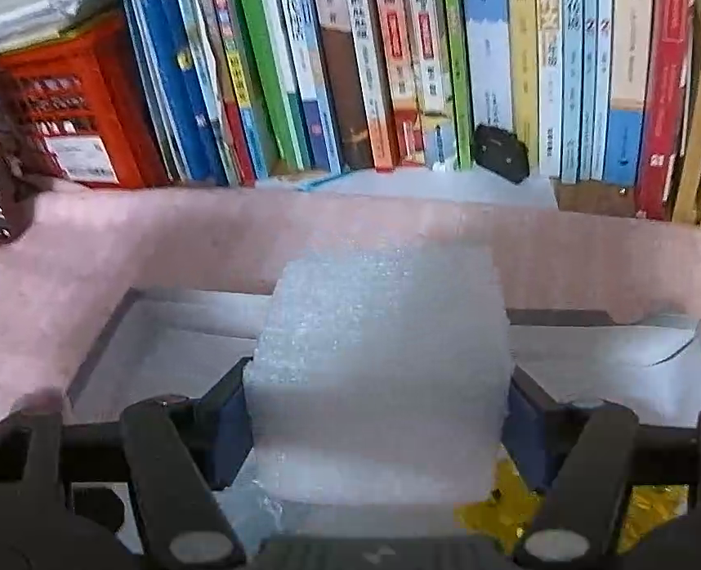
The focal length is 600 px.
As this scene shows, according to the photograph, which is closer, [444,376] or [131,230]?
[444,376]

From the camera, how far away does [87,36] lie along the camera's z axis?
1.132ft

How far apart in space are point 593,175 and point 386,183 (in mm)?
144

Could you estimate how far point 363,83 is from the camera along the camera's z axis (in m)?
0.379

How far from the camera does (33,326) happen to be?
1.183 feet

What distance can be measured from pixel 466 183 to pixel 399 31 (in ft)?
0.370

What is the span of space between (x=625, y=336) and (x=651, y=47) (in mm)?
173

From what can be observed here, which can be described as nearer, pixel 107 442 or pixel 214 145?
pixel 107 442

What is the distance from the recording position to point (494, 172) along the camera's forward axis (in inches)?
16.03

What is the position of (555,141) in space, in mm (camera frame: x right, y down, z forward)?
(135, -93, 378)

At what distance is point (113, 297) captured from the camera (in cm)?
36.6

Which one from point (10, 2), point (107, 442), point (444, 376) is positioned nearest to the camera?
point (107, 442)

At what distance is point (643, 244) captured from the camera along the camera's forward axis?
33.0 centimetres

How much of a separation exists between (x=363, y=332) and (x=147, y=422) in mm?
50

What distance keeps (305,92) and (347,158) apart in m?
0.058

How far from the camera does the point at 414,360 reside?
0.390ft

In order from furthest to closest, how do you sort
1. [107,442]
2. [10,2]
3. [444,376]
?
[10,2] > [444,376] > [107,442]

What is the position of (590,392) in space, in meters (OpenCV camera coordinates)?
(0.111, 0.052, 0.267)

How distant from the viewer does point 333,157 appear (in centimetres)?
42.8

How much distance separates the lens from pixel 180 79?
0.397 m

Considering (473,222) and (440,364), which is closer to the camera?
(440,364)

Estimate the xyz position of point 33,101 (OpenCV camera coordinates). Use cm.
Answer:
(-25.2, -13.8, 41.9)

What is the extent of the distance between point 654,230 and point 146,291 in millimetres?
298
